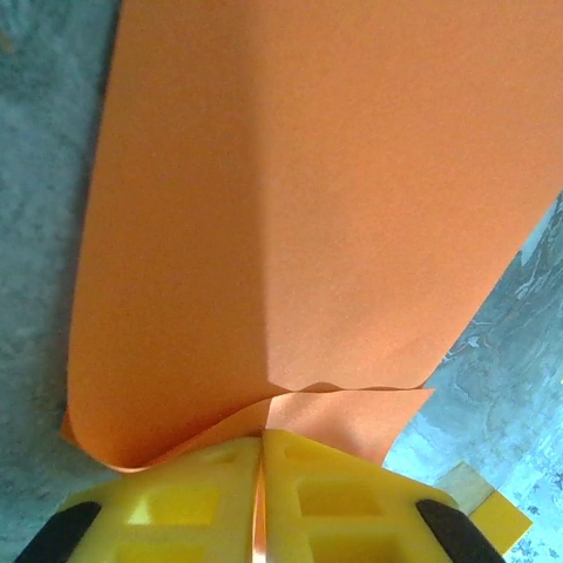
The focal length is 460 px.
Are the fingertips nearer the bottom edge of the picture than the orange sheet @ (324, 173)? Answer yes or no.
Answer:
Yes.
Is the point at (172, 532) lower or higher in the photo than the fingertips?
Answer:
Lower.
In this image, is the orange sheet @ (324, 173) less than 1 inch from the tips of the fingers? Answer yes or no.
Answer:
No.
